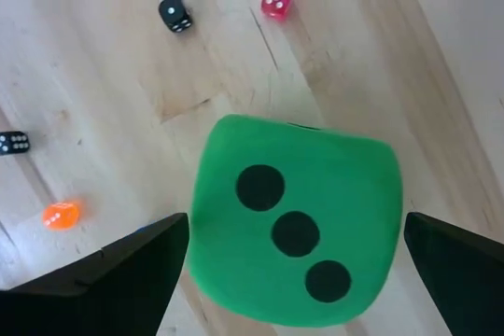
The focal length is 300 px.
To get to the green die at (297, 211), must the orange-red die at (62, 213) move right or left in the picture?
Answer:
right
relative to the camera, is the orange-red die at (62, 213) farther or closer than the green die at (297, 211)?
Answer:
farther
